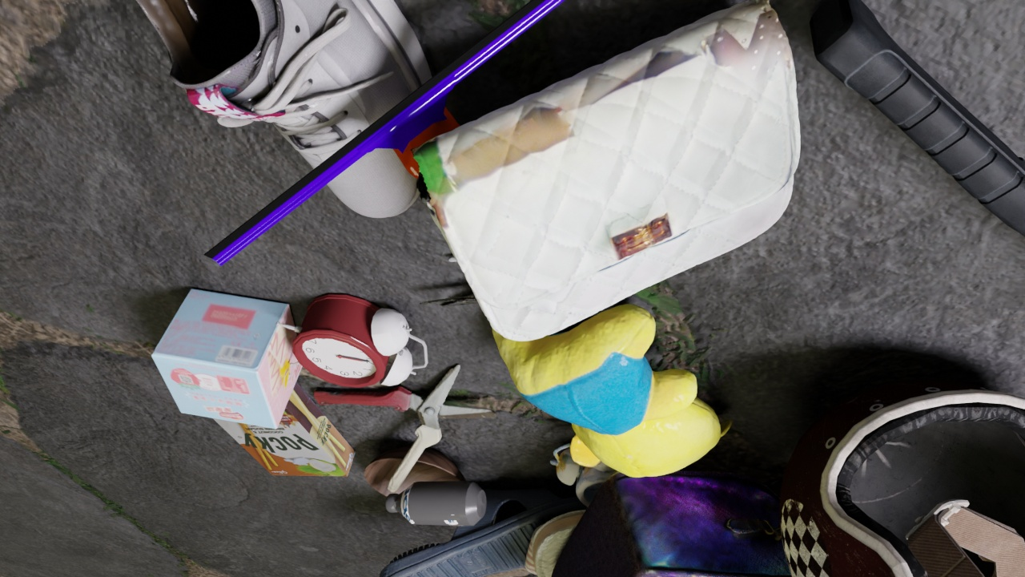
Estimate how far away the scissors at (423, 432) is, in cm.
74.2
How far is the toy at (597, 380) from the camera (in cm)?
61.6
